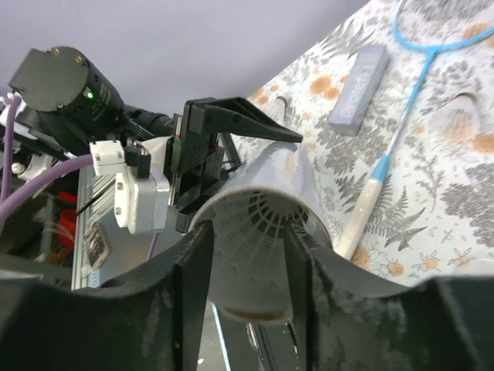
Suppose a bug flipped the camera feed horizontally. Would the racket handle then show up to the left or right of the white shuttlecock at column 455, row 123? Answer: right
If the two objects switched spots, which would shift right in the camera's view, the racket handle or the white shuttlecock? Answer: the racket handle
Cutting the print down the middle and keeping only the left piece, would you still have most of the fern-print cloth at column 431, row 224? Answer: no
